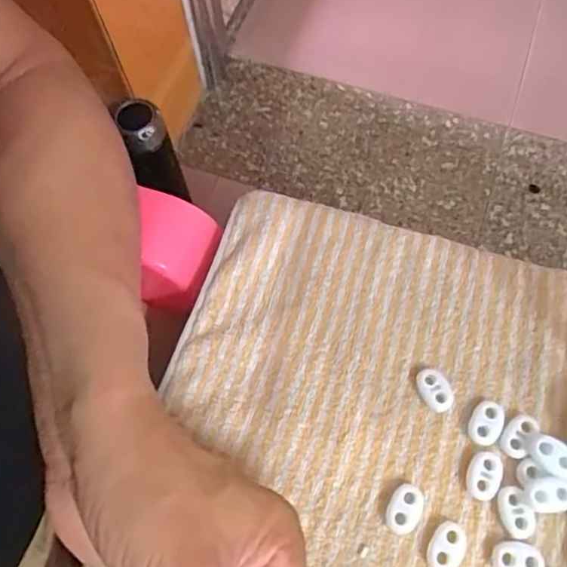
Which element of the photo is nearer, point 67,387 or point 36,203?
point 67,387

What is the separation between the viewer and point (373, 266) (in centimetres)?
33.3

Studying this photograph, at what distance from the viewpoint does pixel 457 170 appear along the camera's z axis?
0.94 meters

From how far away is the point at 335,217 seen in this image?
34.4 centimetres

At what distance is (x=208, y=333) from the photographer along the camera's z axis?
31.9 centimetres

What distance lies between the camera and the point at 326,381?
308 mm

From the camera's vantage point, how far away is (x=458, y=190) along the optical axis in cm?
94.2

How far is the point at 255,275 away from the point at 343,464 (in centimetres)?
11.1

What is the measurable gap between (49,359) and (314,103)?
855 millimetres

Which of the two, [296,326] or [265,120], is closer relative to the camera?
[296,326]

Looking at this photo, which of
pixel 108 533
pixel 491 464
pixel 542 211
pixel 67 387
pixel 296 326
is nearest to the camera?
pixel 108 533

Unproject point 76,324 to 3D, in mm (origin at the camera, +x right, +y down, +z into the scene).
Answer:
(-88, 17, 252)

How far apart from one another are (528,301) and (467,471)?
0.10 m

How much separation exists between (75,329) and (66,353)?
0.40 inches

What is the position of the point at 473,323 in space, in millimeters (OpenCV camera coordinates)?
(104, 22, 317)

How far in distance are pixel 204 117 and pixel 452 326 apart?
78.9 cm

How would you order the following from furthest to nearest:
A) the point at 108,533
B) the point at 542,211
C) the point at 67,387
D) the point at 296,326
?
1. the point at 542,211
2. the point at 296,326
3. the point at 67,387
4. the point at 108,533

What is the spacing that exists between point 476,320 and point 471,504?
0.09 metres

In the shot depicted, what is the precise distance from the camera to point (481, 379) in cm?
30.5

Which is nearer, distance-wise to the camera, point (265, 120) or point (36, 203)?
point (36, 203)

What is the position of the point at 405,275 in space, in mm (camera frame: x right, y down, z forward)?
(69, -5, 330)

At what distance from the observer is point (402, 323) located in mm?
319

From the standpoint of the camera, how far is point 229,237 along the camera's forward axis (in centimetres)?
34.6
